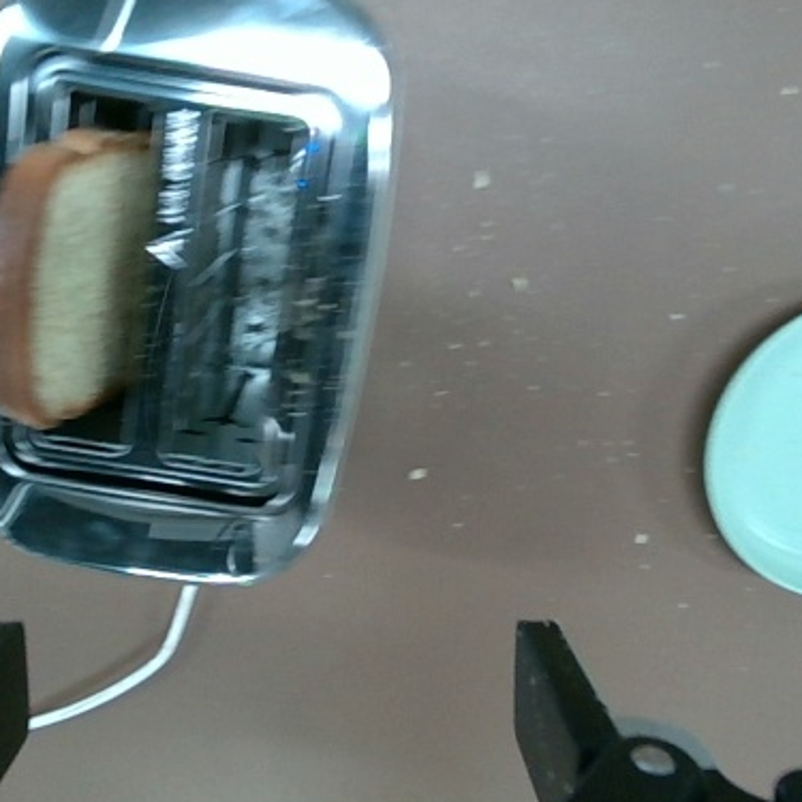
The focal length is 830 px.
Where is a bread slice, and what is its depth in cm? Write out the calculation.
Location: (69, 221)
Endpoints: (44, 425), (79, 128)
Apparent size = √((79 - 44)² + (425 - 128)²) = 299 px
Physical size ≈ 10.8 cm
Distance = focal length · physical size / apparent size = 830 · 10.8 / 299 = 30.0 cm
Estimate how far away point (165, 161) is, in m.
0.305
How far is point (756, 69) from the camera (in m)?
0.468
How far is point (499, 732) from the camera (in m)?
0.568
